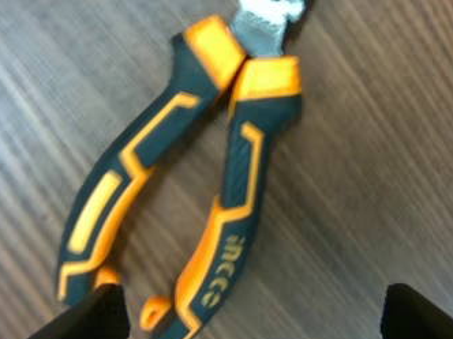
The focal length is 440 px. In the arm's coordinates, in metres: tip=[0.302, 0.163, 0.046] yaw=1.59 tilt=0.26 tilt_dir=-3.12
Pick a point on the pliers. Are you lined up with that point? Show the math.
Pliers: pixel (225, 56)
Going straight down, the gripper lands at: (255, 233)
Gap right in the picture ≈ -0.009 m
Gap up in the picture ≈ 0.052 m
Picture right, in the arm's axes = (cos(yaw), sin(yaw)) = (cos(1.59), sin(1.59)) = (-0.019, 1.000)
Picture up, in the arm's axes = (-sin(yaw), cos(yaw)) = (-1.000, -0.019)
Move = gap right · picture right + gap up · picture up = -0.009 · (-0.019, 1.000) + 0.052 · (-1.000, -0.019) = (-0.052, -0.010) m
Goal = tip + move = (0.302, 0.163) + (-0.052, -0.010) = (0.250, 0.153) m
Length of the move = √((-0.052)² + (-0.010)²) = 0.053 m
Lined up (within 0.02 m)? 0.053 ≥ 0.02, so no
